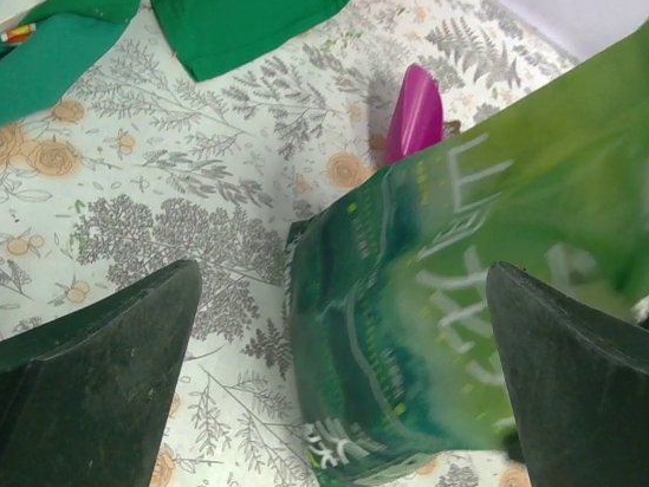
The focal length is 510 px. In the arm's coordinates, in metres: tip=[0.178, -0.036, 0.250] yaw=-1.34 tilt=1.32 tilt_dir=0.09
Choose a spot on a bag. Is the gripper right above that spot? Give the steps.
Bag: at (524, 192)
Spot straight below the gripper: (178, 362)
Error right in the image ≈ 0.091 m
Error up in the image ≈ 0.052 m
Image right, in the arm's axes = (cos(yaw), sin(yaw)) = (cos(-1.34), sin(-1.34)) = (0.229, -0.973)
Image up, in the arm's axes = (-sin(yaw), cos(yaw)) = (0.973, 0.229)
Move = error right * image right + error up * image up = 0.091 * (0.229, -0.973) + 0.052 * (0.973, 0.229) = (0.071, -0.077) m
Goal = tip + move = (0.178, -0.036) + (0.071, -0.077) = (0.249, -0.113) m
Length of the move = sqrt(0.071^2 + (-0.077)^2) = 0.105 m
Lined up (within 0.02 m)? 0.105 >= 0.02, so no
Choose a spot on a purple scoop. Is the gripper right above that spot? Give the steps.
Purple scoop: at (416, 123)
Spot straight below the gripper: (178, 362)
Error right in the image ≈ 0.180 m
Error up in the image ≈ 0.225 m
Image right, in the arm's axes = (cos(yaw), sin(yaw)) = (cos(-1.34), sin(-1.34)) = (0.229, -0.973)
Image up, in the arm's axes = (-sin(yaw), cos(yaw)) = (0.973, 0.229)
Move = error right * image right + error up * image up = 0.180 * (0.229, -0.973) + 0.225 * (0.973, 0.229) = (0.260, -0.124) m
Goal = tip + move = (0.178, -0.036) + (0.260, -0.124) = (0.438, -0.160) m
Length of the move = sqrt(0.260^2 + (-0.124)^2) = 0.288 m
Lined up (within 0.02 m)? 0.288 >= 0.02, so no
